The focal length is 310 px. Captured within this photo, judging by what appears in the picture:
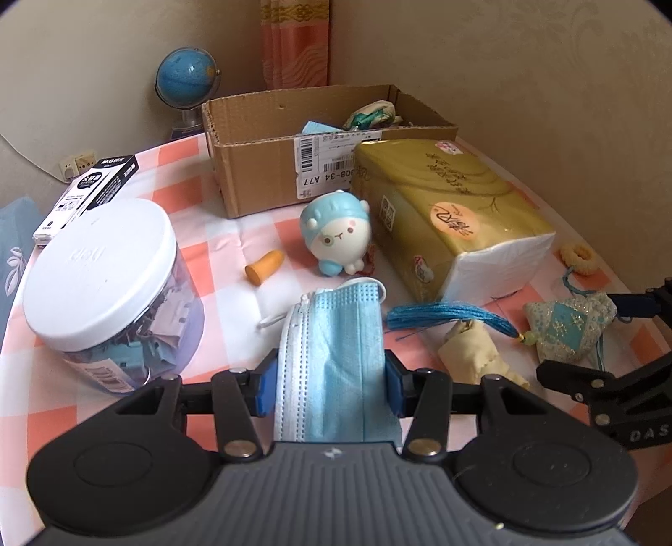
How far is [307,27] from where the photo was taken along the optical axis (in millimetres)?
592

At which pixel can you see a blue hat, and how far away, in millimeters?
(334, 206), 190 millimeters

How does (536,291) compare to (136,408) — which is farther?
(536,291)

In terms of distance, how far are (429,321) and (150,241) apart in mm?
154

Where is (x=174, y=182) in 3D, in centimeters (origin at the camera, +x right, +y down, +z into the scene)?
(-17.0, -10.8, 29.6)

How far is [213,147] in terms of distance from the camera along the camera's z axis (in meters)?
0.21

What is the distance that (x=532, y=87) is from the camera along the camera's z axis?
0.26 meters

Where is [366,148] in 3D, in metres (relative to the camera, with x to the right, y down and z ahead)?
(0.026, -0.099, 0.216)

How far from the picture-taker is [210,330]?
18.0 cm

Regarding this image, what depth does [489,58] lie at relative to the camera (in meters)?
0.29

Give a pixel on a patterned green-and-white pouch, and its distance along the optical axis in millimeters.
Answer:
[371,114], 277 millimeters

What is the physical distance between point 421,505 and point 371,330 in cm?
9.7

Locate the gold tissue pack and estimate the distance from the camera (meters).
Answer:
(445, 214), 0.164 meters

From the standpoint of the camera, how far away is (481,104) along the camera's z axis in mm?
345

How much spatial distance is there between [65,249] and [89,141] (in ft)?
3.84

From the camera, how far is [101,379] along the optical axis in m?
0.12

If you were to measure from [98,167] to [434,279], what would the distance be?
402mm

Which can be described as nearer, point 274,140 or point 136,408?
point 136,408

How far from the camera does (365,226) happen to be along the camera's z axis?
0.19 meters

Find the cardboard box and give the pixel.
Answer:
(269, 139)

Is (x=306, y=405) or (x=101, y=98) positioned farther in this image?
(x=101, y=98)
